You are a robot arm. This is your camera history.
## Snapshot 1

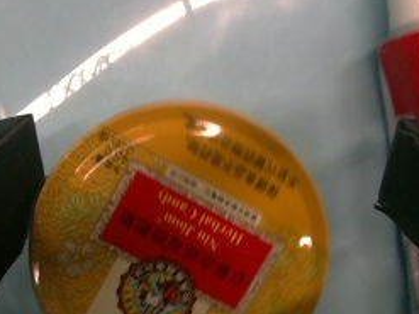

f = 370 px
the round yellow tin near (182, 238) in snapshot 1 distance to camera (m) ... 0.081
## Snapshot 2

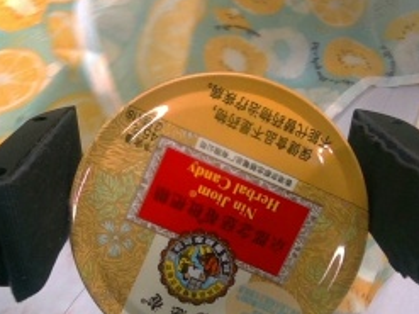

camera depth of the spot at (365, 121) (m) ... 0.093
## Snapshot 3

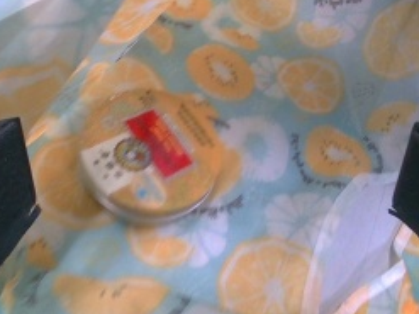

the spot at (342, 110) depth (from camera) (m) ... 0.264
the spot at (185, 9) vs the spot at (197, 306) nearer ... spot at (197, 306)
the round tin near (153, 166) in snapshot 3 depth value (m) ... 0.173
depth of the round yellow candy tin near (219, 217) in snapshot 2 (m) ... 0.078
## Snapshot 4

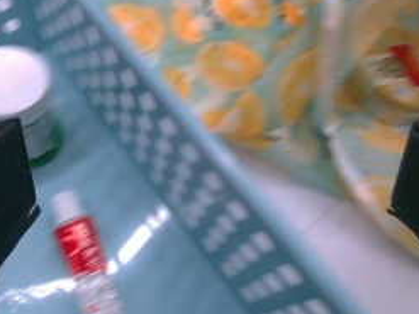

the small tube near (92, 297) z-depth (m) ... 0.162
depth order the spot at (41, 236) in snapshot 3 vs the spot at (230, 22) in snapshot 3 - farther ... spot at (230, 22) in snapshot 3
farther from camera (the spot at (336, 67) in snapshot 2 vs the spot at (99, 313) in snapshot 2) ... spot at (336, 67) in snapshot 2
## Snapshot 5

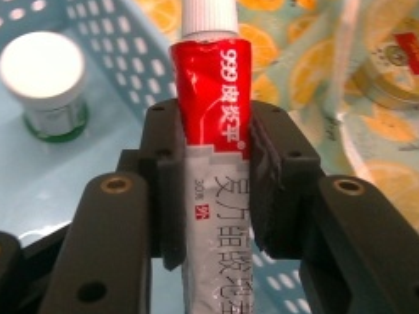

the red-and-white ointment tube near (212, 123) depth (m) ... 0.097
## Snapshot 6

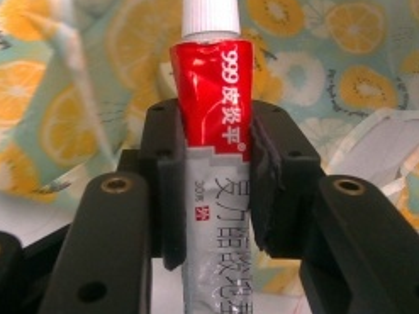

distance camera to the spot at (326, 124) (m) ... 0.263
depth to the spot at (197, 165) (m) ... 0.098
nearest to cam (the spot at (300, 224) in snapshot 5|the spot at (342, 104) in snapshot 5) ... spot at (300, 224) in snapshot 5
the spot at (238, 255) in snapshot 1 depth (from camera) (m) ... 0.082
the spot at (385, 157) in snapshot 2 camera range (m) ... 0.083
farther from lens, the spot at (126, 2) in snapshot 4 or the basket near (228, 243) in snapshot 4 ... spot at (126, 2) in snapshot 4
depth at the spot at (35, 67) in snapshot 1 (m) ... 0.103
